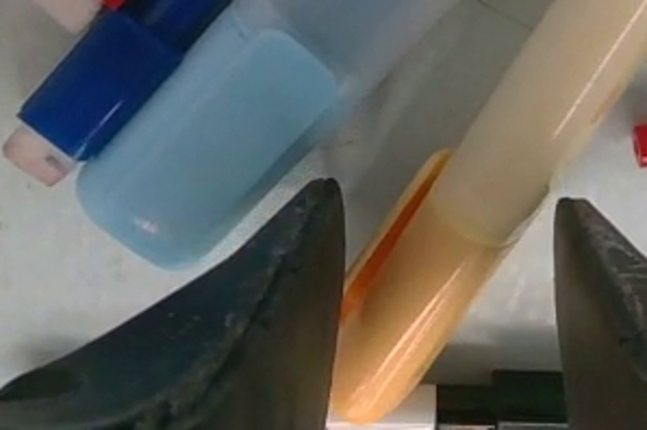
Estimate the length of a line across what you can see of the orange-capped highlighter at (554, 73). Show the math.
True size ≈ 1.4 cm
Edge pixels: (523, 51), (606, 110)
Apparent size = √((606 - 523)² + (110 - 51)²) = 102 px
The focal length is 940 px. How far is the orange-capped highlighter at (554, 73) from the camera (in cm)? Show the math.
Depth = focal length × true size / apparent size = 940 × 1.4 / 102 = 12.9 cm
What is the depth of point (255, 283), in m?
0.103
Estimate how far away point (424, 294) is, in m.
0.141
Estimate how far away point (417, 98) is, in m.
0.150
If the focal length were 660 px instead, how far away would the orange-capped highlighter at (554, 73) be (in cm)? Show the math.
Depth = focal length × true size / apparent size = 660 × 1.4 / 102 = 9.1 cm
